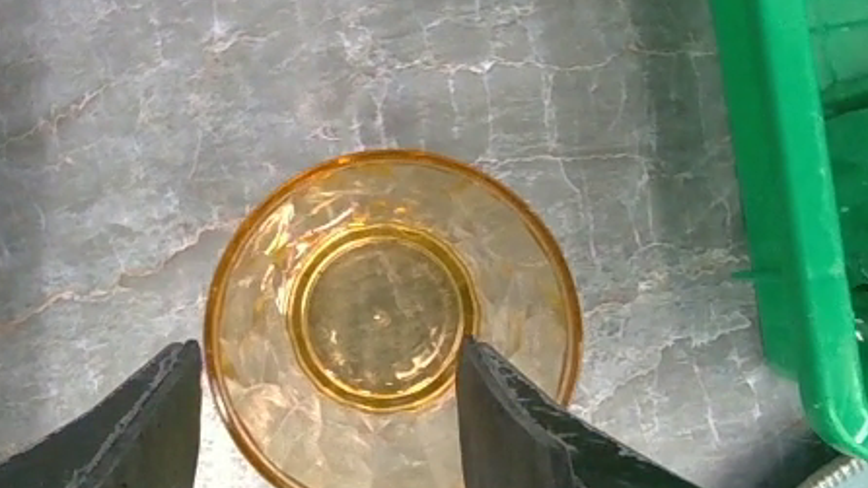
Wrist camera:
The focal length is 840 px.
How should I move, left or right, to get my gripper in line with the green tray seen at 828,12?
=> Right.
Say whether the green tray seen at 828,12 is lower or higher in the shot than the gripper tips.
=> Higher.
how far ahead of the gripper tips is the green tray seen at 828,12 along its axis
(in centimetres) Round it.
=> About 15 centimetres.
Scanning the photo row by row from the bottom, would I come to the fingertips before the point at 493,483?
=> No.
